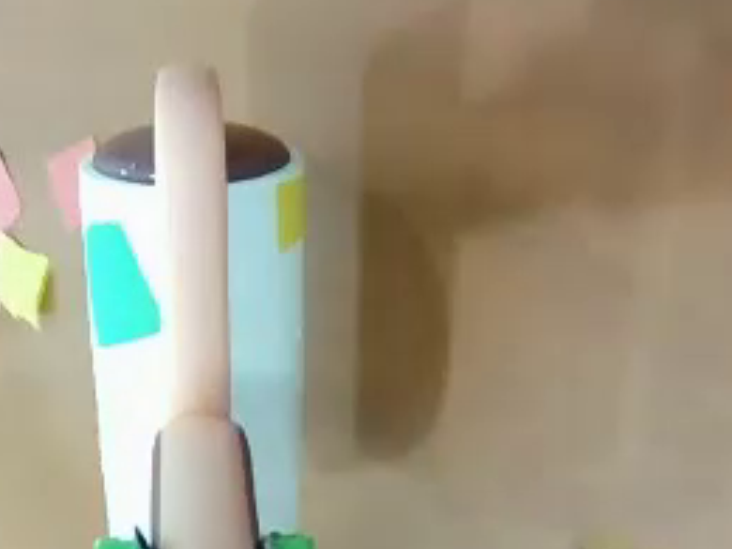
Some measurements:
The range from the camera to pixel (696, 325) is 20.7 cm.
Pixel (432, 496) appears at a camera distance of 25.7 cm.
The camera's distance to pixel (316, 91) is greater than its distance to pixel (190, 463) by 9.0 cm.
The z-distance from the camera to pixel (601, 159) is 20.9 cm.
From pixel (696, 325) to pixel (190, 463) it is 11.3 cm.
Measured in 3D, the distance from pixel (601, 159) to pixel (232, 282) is 8.3 cm.
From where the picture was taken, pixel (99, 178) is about 17.5 cm away.
